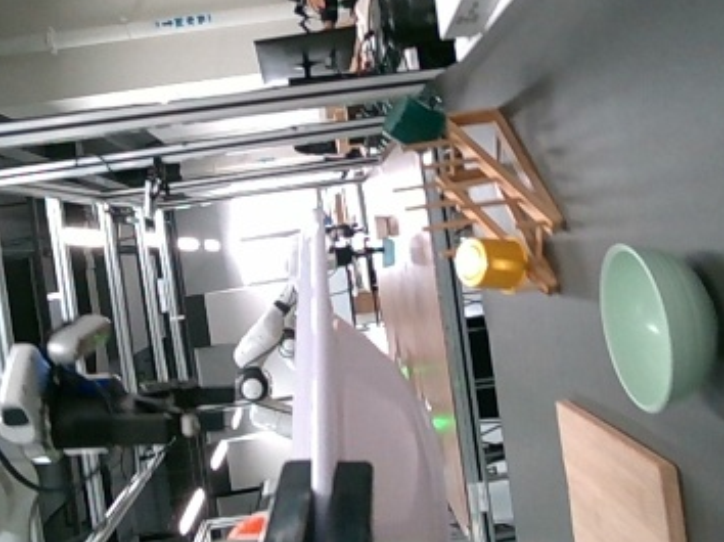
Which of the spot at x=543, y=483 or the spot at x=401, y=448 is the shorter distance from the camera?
The spot at x=401, y=448
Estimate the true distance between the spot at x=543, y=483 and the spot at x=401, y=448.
113.2 cm
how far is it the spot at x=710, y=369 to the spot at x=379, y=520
54.2 cm
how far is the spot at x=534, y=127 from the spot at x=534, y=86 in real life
5.4 cm
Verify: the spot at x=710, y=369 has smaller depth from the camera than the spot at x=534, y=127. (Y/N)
Y
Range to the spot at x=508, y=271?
102.5 cm
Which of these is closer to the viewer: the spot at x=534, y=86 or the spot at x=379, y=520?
The spot at x=379, y=520
